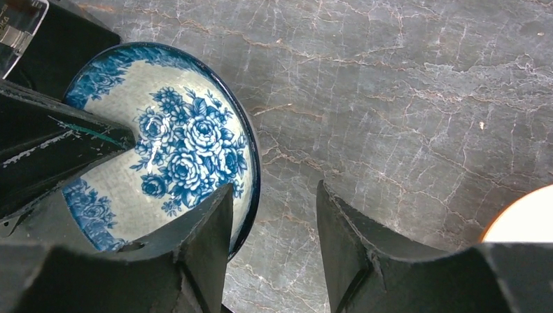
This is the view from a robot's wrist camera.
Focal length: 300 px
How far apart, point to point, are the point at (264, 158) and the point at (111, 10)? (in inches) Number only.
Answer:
8.7
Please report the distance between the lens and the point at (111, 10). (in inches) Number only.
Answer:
11.9
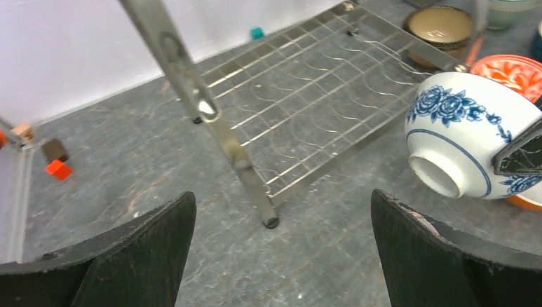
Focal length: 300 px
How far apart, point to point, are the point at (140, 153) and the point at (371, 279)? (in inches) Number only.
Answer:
17.4
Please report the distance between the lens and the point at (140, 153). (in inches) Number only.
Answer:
22.3
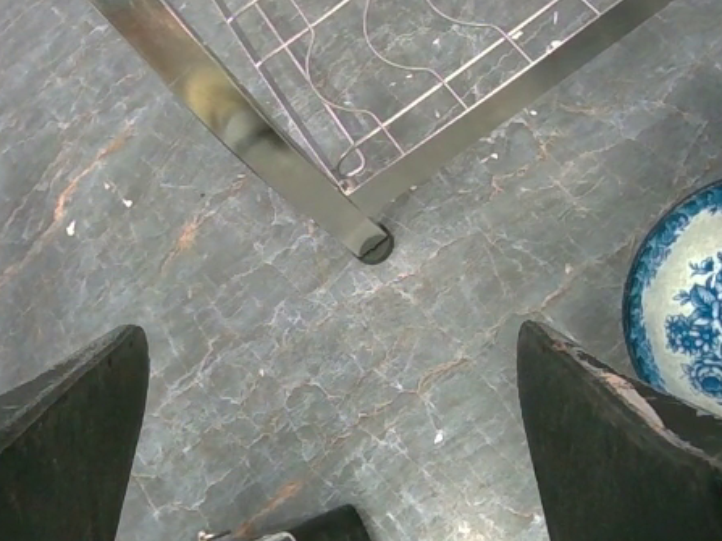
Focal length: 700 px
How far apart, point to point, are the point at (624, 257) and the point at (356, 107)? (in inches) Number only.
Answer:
7.0
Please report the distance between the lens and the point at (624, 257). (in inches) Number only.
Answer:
13.5
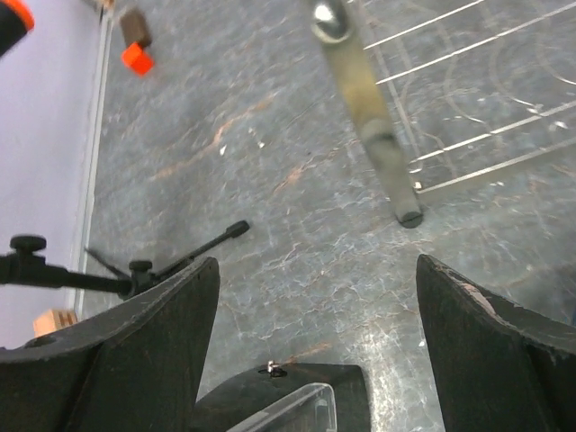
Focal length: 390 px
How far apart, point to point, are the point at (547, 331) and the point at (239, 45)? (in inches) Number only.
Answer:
18.9
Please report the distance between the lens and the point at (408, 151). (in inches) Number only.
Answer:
14.2
